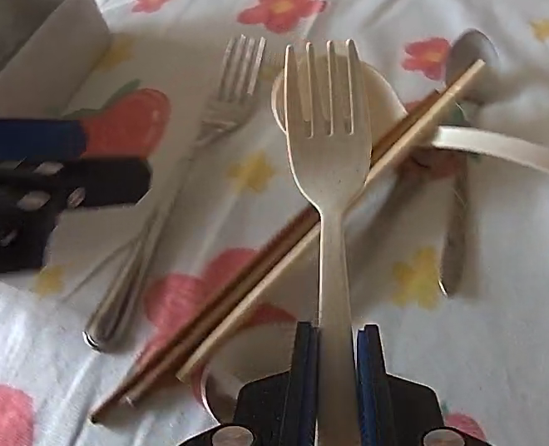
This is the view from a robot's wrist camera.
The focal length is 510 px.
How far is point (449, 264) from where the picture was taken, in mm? Maybe 193 mm.
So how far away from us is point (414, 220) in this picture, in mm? About 207 mm from the camera.
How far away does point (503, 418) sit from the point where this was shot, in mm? It's 156 mm away.
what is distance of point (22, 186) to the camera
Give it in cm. Its depth is about 13.2 cm.
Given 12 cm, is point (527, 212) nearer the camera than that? No
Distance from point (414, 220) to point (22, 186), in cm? It comes to 15.0 cm.
